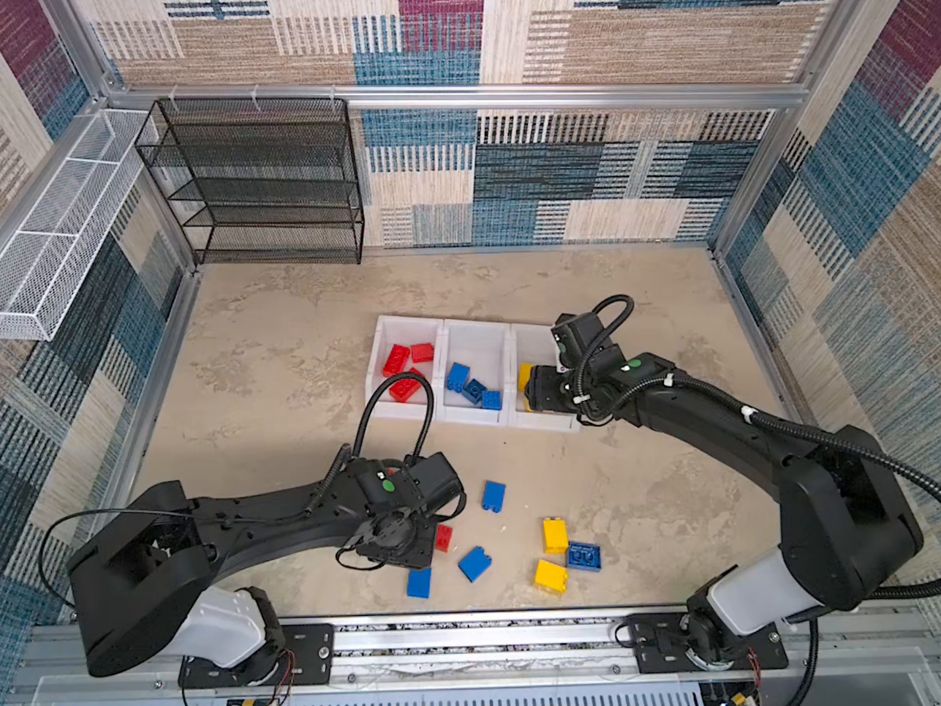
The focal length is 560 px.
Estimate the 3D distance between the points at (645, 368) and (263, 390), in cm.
67.8
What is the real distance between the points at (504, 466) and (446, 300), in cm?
36.0
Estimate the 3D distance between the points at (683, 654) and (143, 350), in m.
1.033
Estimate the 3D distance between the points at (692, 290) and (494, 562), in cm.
68.9
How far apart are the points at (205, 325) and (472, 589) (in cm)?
70.5
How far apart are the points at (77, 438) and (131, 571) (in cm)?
52.8
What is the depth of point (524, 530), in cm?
85.1
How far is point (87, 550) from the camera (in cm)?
45.6
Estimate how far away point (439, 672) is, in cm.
73.8
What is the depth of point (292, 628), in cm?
76.5
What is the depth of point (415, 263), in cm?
121.7
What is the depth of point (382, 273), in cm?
119.2
